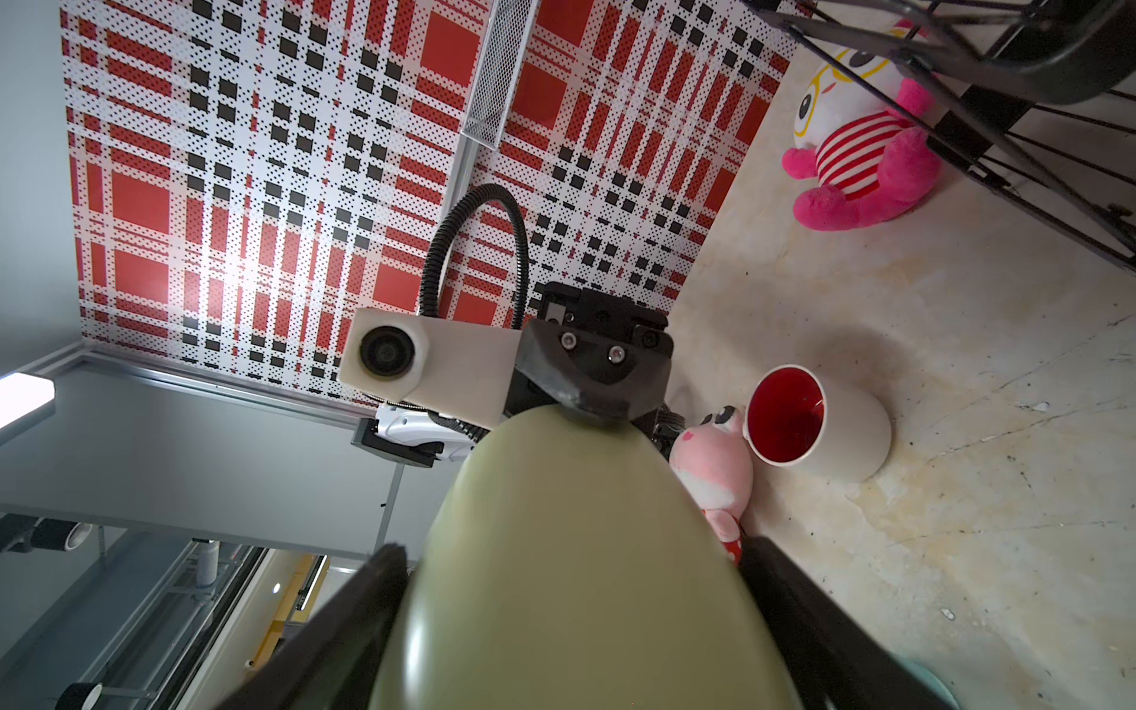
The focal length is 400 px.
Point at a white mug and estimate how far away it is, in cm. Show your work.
Position in the image: (849, 429)
Endpoints: (803, 469), (836, 381)
Size in pixels = √((836 - 803)² + (469 - 381)²) = 94 px
True size ≈ 7.1 cm
Distance = focal length · true size / size in pixels = 400 · 7.1 / 94 = 30.2 cm
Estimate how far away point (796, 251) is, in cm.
48.9
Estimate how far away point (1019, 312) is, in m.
0.28
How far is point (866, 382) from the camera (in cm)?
36.5
